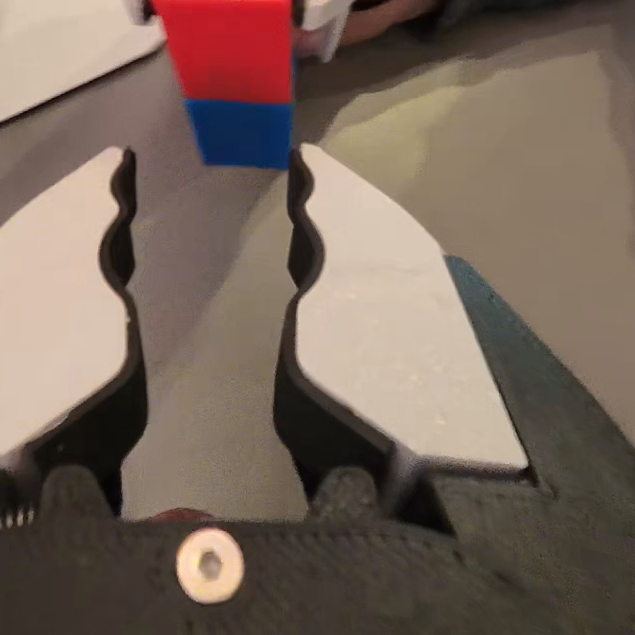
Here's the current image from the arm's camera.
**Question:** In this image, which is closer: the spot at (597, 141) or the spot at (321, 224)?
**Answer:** the spot at (321, 224)

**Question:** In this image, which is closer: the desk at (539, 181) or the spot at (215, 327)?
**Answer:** the spot at (215, 327)

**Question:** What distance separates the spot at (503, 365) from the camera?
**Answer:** 83 millimetres

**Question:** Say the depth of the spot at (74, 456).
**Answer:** 69 millimetres

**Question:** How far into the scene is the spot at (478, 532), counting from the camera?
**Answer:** 66 millimetres

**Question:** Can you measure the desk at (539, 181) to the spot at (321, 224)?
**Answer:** 226 millimetres

